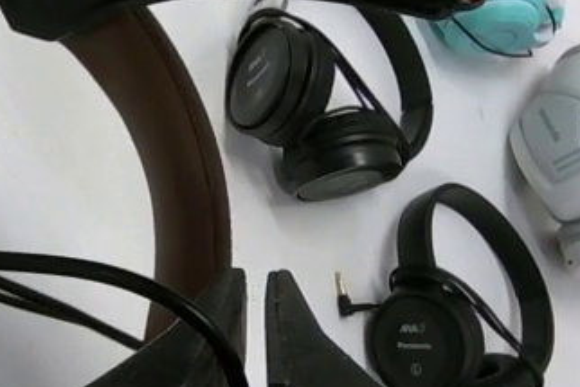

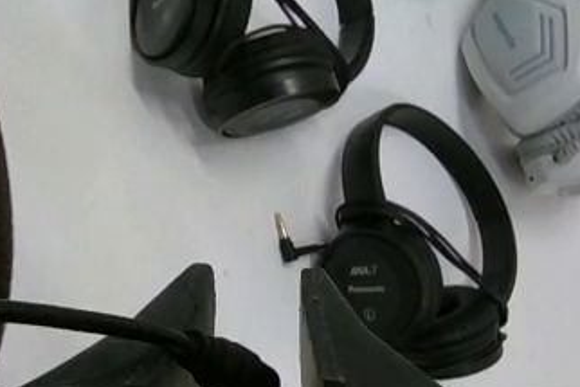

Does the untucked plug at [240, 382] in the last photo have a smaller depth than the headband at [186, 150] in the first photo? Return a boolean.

true

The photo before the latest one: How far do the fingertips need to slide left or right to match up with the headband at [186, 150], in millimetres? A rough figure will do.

left by 17 mm

